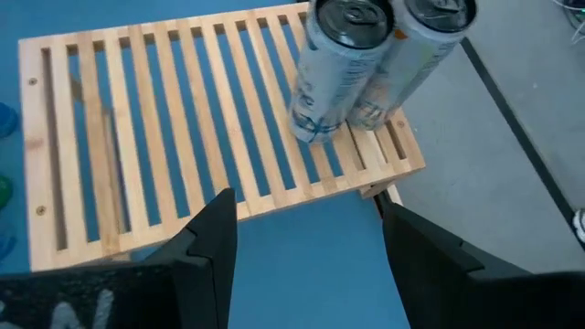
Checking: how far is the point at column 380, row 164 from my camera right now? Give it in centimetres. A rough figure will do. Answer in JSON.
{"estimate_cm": 33}
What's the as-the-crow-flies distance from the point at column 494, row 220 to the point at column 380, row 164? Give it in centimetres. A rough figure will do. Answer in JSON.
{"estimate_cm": 139}
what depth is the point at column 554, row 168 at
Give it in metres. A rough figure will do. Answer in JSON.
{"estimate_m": 1.54}
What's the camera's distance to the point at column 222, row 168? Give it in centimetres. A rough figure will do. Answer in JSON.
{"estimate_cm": 30}
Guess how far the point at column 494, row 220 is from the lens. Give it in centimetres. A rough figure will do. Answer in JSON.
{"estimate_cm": 140}
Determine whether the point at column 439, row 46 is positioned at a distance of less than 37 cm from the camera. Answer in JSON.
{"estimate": true}
